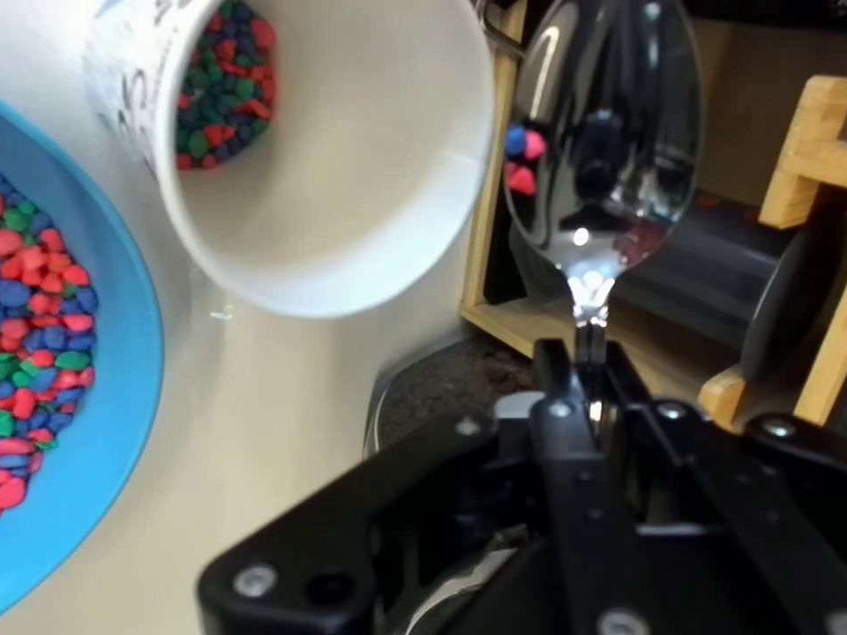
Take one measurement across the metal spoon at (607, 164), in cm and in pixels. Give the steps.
Actual span ≈ 4.4 cm
Edges: (505, 164), (698, 164)
Apparent span = 698 - 505 = 193 px
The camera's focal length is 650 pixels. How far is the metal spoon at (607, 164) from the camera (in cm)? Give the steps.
Depth = focal length * actual span / apparent span = 650 * 4.4 / 193 = 14.8 cm
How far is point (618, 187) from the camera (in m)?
0.146
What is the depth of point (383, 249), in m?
0.190
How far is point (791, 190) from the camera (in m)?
0.217
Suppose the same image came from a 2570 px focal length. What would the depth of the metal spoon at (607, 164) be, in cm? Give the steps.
Depth = focal length * actual span / apparent span = 2570 * 4.4 / 193 = 58.6 cm
